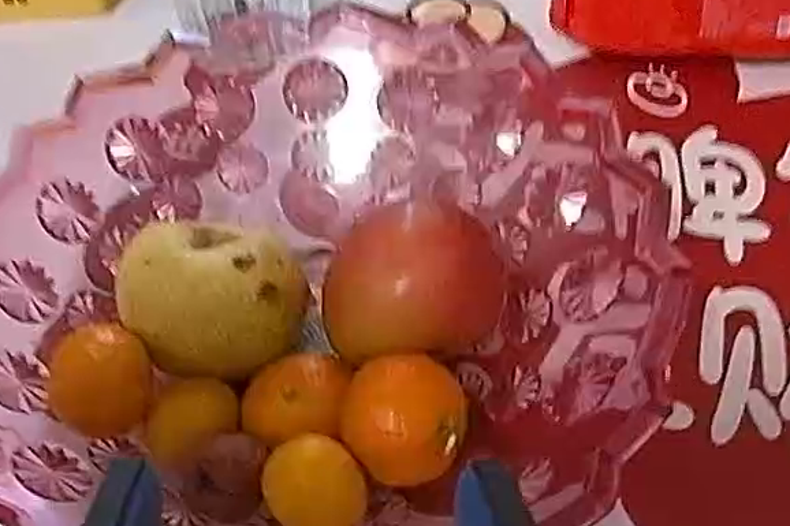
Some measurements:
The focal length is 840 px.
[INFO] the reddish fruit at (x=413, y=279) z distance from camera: 28.1 cm
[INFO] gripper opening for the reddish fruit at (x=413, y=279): 6.4 cm
